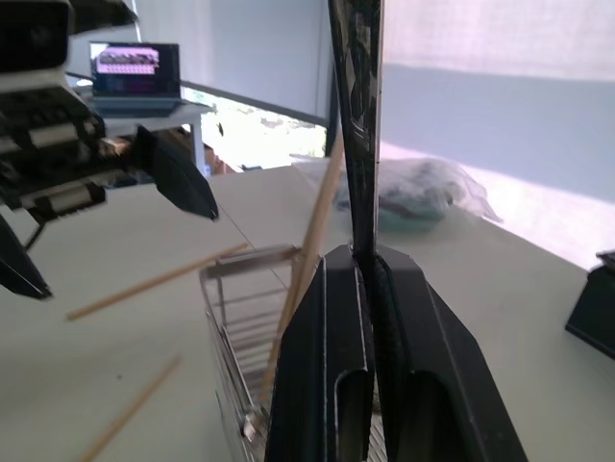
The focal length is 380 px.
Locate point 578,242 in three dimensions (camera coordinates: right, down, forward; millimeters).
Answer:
(490, 20, 665)

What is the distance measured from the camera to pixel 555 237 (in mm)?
694

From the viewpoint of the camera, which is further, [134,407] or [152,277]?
[152,277]

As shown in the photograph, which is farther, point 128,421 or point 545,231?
point 545,231

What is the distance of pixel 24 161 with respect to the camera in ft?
0.562

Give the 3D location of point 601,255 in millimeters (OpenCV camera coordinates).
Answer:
(294, 24, 369)

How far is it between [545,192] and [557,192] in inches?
0.82

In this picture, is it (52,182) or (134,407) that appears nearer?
(52,182)

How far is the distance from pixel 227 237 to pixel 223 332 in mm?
340

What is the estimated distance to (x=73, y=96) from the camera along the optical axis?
18.3 cm

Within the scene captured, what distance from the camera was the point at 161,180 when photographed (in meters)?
0.203

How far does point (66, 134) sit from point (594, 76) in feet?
2.382

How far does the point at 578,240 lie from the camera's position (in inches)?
26.15

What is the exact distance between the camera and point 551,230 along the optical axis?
0.698 m

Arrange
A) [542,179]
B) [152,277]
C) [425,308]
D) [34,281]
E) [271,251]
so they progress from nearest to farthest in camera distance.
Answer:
[425,308] → [34,281] → [271,251] → [152,277] → [542,179]

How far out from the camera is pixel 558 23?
0.607 m

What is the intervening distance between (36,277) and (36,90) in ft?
0.301

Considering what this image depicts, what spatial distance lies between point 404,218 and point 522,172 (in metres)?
0.305

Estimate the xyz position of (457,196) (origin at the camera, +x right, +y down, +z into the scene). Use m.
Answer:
(0.250, -0.055, 0.609)

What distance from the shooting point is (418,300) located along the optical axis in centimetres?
6.9

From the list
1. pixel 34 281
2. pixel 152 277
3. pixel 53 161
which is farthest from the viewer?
pixel 152 277

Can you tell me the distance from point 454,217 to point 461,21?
1.333 ft

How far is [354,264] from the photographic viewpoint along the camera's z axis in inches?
3.18
